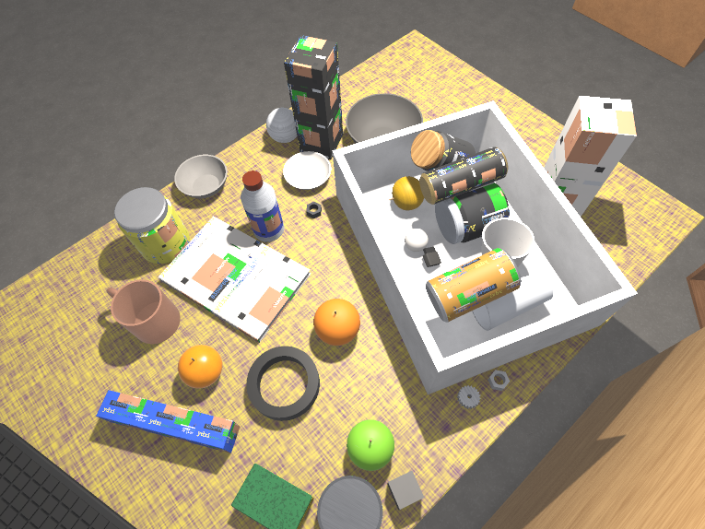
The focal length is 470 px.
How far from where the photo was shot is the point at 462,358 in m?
0.61

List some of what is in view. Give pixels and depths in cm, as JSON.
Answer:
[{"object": "ball", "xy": [416, 240], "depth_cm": 79.4}, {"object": "mug", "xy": [140, 307], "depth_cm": 78.1}, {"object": "plug", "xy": [431, 257], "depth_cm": 79.5}, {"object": "gear", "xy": [471, 394], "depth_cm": 69.6}]

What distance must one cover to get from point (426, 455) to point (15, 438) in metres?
0.59

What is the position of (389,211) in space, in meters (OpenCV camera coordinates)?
(0.067, -0.097, 0.868)

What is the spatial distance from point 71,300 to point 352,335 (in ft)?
1.60

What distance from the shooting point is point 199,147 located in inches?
74.23

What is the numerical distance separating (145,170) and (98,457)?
4.578ft

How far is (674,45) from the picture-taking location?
199.4 cm

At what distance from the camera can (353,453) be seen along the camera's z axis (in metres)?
0.63

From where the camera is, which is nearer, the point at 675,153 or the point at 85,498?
the point at 85,498

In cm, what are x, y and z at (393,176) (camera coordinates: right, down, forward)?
(7.7, -16.4, 88.7)

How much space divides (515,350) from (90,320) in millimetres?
675

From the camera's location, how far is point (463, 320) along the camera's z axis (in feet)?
2.50

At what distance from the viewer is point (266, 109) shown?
1.98 meters

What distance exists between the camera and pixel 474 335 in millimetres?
749

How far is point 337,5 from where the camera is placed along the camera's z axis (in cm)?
230.1

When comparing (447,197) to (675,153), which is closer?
(447,197)
